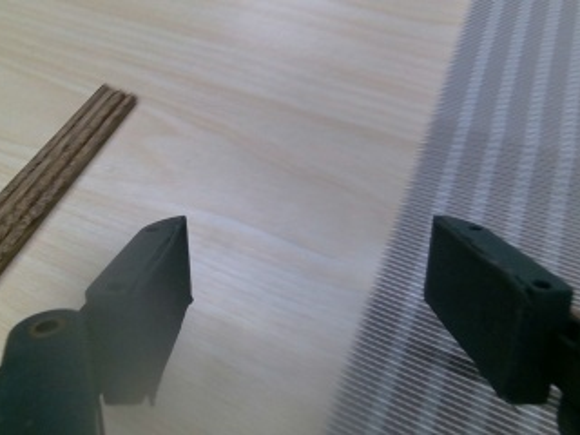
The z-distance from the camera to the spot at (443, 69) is 18.0 cm.
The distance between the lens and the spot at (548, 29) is 19.0 cm.
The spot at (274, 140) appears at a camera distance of 16.3 cm.
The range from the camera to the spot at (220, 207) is 14.8 cm.
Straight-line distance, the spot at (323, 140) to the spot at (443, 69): 6.8 cm.
